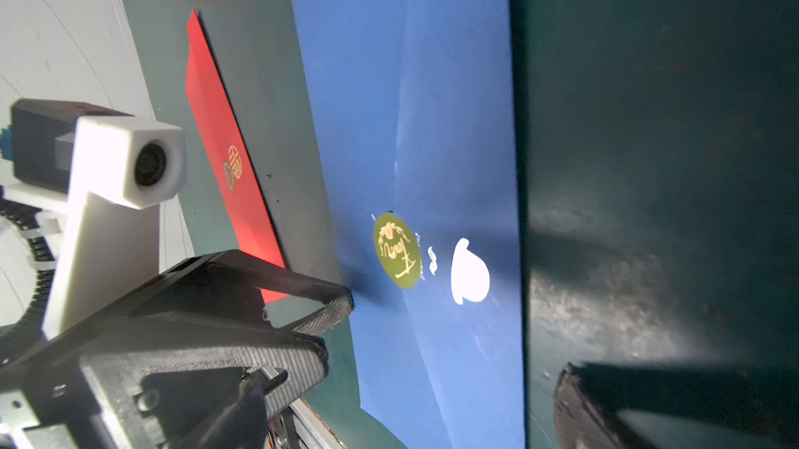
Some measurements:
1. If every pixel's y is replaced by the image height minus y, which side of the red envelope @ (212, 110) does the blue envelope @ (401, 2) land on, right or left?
Right
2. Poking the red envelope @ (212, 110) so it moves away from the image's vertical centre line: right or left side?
Right
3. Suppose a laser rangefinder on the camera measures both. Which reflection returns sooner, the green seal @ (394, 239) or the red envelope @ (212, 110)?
The green seal
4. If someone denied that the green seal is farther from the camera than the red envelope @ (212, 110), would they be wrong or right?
Right
